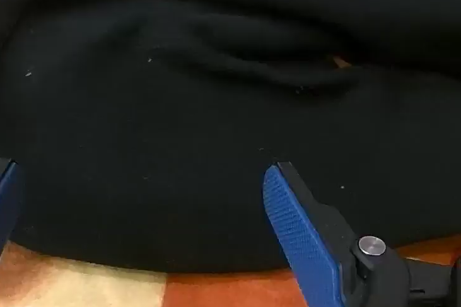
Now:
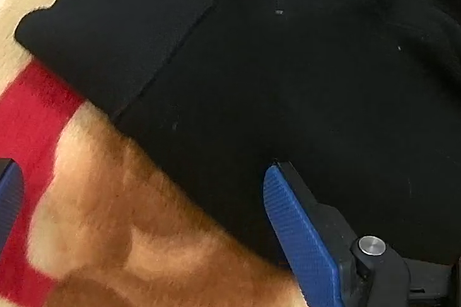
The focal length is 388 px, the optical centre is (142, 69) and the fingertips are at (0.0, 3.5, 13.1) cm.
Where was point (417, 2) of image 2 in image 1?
[174, 14]
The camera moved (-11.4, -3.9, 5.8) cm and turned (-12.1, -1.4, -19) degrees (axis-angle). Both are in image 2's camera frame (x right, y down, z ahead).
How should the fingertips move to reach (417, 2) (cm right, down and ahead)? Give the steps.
Same point in image 1: (174, 14)
Lens distortion: too large to triangulate
Depth ≈ 18.1 cm
Right of the camera ≈ 16.0 cm
Down from the camera ≈ -3.9 cm
From the fingertips = (right, down, depth) - fingertips = (16.0, -3.9, 18.1) - (0.0, 3.5, 13.1) = (16.0, -7.4, 5.0) cm
Between the fingers? no
